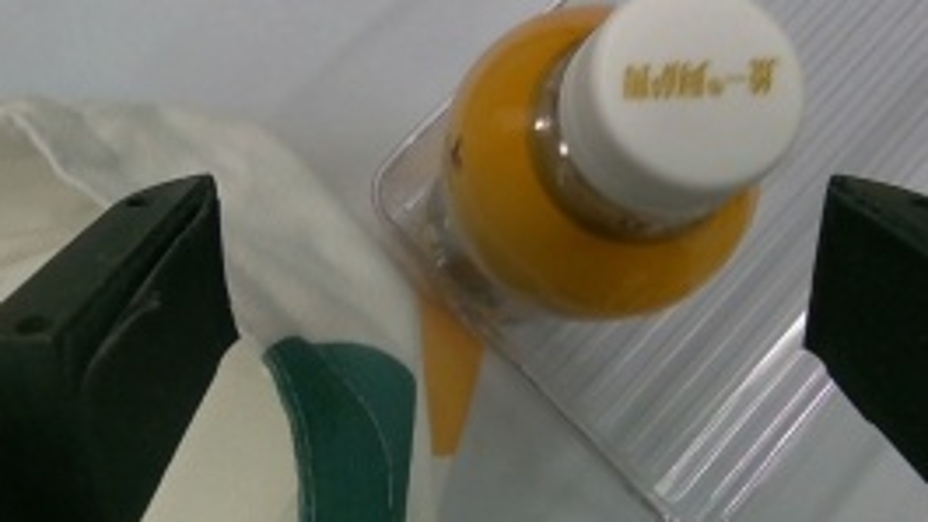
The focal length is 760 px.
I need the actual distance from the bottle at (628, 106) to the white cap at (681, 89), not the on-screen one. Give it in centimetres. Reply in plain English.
The bottle at (628, 106) and the white cap at (681, 89) are 0.7 centimeters apart.
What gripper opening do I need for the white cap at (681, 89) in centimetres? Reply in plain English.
Measured across, the white cap at (681, 89) comes to 3.2 centimeters.
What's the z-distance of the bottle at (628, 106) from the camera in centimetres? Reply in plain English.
The distance from the camera to the bottle at (628, 106) is 9.6 centimeters.
